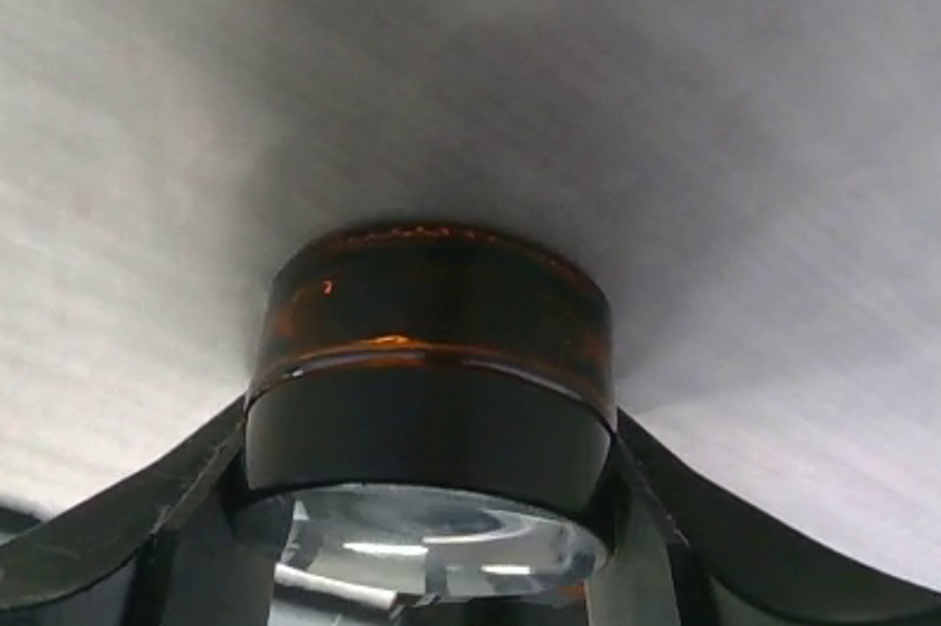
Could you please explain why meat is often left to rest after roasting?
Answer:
Resting helps the meat hold on to its juices when it is cut.
How far does the camera sit from the round compact @ (x=436, y=362)?
Answer:
100 millimeters
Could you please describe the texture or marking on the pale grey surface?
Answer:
Faint, fine streaks
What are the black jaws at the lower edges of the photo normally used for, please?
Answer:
Gripping and holding objects
Can you estimate how wide the round compact @ (x=436, y=362) actually is?
Answer:
44 millimeters
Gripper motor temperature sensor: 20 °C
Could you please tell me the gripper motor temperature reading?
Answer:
20 °C
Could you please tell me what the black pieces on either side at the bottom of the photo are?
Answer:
They appear to be the fingers of the gripper.
